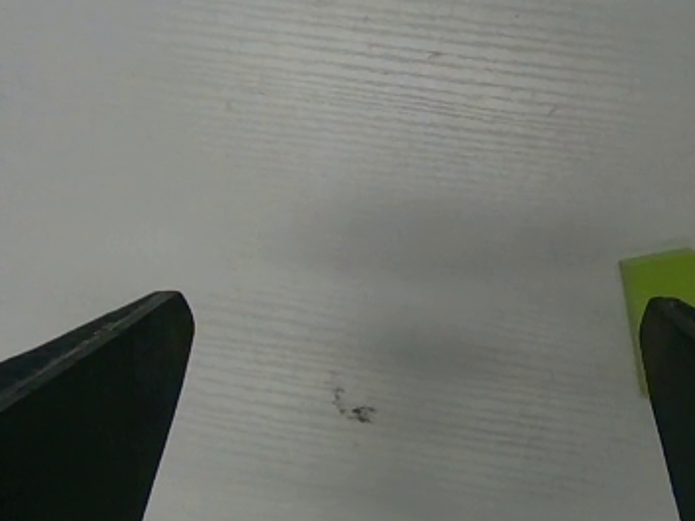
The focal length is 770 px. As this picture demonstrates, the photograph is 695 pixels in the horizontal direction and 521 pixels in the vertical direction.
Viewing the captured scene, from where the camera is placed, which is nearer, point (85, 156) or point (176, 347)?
point (176, 347)

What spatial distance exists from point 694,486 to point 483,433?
6.32 inches

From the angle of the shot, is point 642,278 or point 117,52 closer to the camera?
point 642,278

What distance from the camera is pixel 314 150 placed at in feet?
0.891

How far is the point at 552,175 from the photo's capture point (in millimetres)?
262

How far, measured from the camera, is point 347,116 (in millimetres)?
269

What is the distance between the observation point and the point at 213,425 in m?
0.287

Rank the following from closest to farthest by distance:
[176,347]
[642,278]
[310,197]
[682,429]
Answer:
[682,429], [176,347], [642,278], [310,197]

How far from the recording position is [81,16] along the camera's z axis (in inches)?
10.90

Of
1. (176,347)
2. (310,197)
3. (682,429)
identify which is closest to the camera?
(682,429)

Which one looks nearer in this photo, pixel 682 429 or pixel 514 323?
pixel 682 429

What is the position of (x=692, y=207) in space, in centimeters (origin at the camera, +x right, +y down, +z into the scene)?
(12.1, -1.9, 25.7)

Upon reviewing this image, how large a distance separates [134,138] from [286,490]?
137 millimetres

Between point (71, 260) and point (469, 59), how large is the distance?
158 mm

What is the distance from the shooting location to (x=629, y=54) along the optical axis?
25.4 centimetres

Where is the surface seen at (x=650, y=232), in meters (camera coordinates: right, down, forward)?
(0.107, -0.010, 0.260)

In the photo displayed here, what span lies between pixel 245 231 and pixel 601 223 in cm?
12.6

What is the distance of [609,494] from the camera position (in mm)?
272

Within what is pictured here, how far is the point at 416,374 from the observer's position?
0.905 feet

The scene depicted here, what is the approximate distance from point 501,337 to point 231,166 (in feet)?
0.369

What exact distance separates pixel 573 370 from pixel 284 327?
0.342 ft

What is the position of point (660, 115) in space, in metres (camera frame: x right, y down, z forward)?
(0.109, -0.051, 0.255)

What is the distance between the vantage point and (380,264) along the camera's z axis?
10.75 inches
